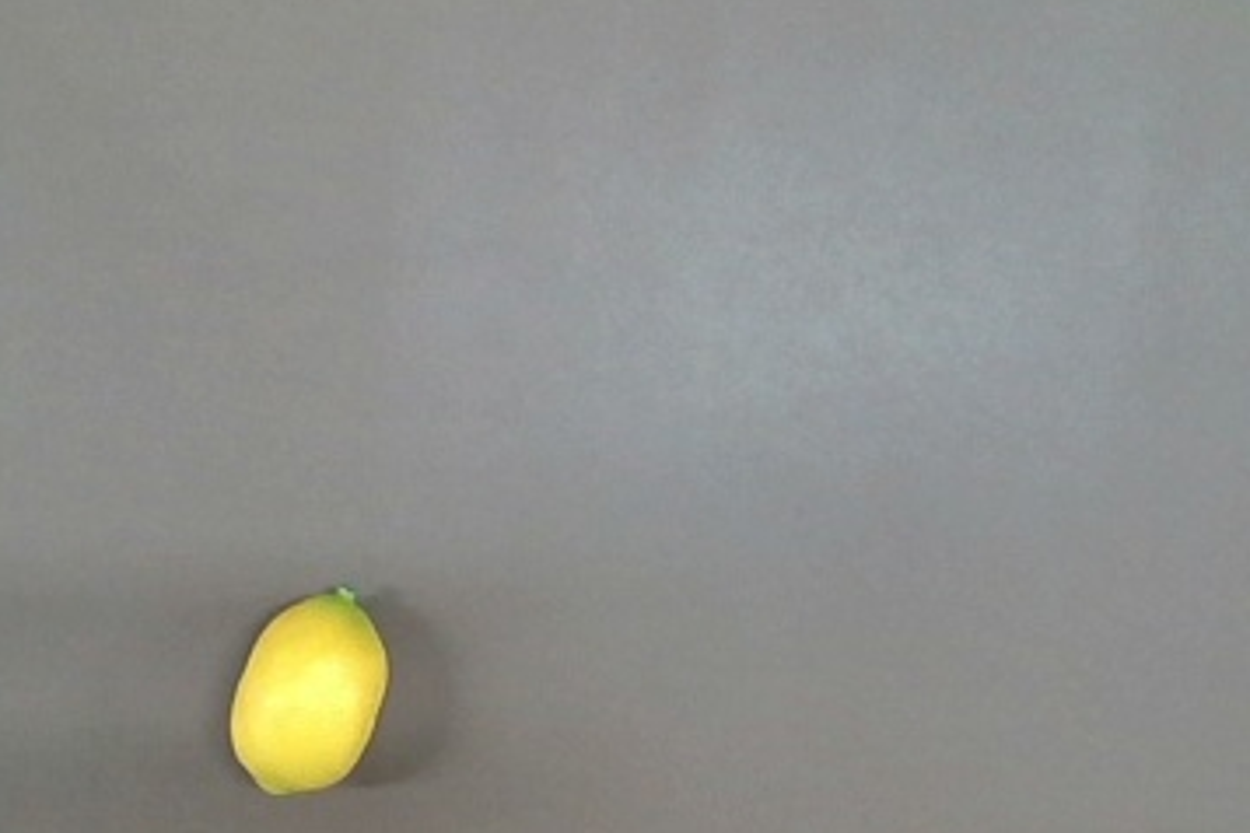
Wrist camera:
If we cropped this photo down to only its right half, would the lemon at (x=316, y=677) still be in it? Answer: no
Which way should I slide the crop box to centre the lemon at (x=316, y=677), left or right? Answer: left
